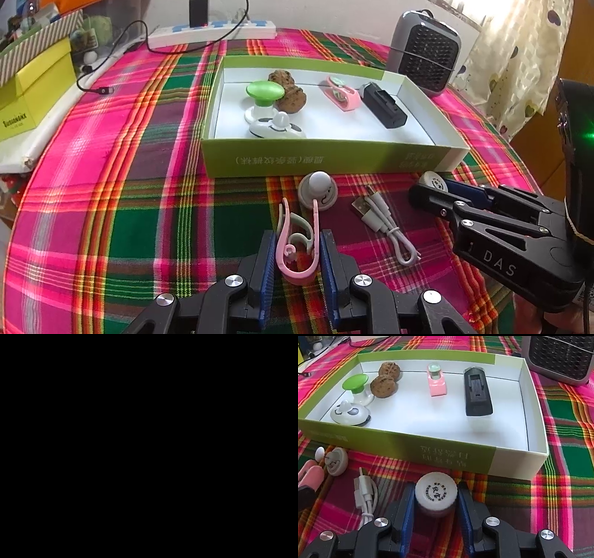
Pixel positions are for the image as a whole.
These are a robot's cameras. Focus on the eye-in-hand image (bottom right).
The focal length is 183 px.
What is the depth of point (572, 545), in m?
0.089
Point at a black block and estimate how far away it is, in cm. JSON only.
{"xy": [477, 392], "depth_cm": 17.0}
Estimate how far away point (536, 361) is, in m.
0.209
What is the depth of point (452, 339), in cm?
33.4
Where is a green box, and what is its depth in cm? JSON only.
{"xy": [405, 444], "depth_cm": 13.0}
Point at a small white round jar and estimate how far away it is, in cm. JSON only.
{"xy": [436, 495], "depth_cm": 10.7}
